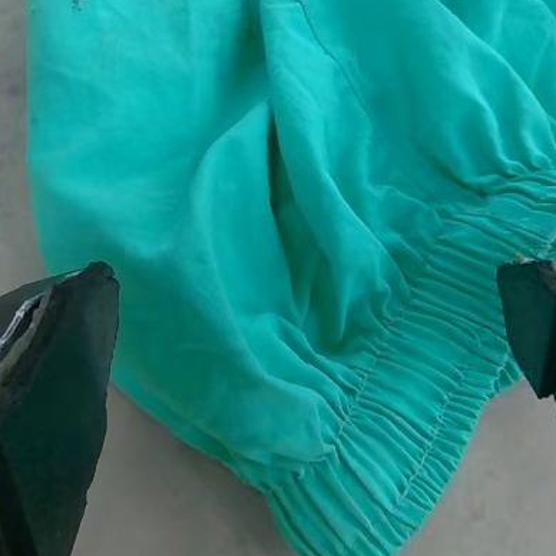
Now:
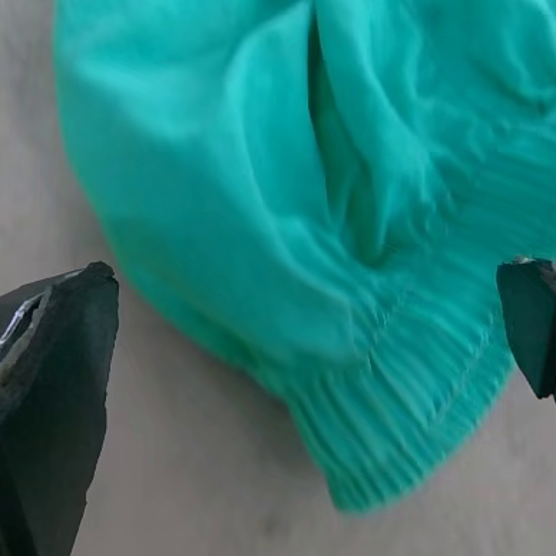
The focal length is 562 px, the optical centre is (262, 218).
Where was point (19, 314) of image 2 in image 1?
on the gripper
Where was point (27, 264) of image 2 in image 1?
hidden
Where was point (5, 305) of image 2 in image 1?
on the gripper
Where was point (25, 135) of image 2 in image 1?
out of view
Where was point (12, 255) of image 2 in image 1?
out of view
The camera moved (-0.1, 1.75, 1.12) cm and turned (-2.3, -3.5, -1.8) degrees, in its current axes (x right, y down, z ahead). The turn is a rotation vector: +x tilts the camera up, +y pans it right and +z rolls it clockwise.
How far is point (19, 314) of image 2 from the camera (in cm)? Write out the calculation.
Same point in image 1: it moves with the camera, so can't triangulate
Depth ≈ 7.3 cm
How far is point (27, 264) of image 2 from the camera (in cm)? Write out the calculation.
Same point in image 1: hidden, so can't triangulate
Depth ≈ 11.8 cm
